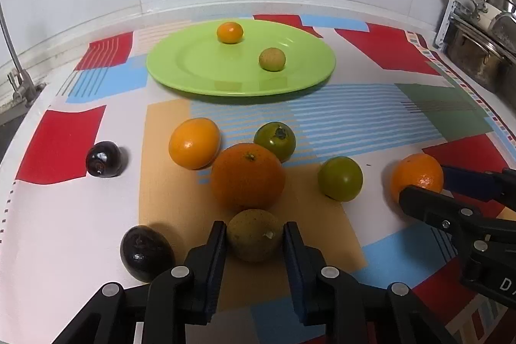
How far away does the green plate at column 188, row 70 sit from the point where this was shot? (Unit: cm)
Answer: It's 23.0 cm away.
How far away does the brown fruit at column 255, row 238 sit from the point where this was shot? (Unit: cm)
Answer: It's 10.3 cm away.
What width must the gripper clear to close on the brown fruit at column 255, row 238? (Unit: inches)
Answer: Maybe 1.0 in.
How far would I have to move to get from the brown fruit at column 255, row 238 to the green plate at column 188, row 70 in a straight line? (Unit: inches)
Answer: It comes to 7.9 in.
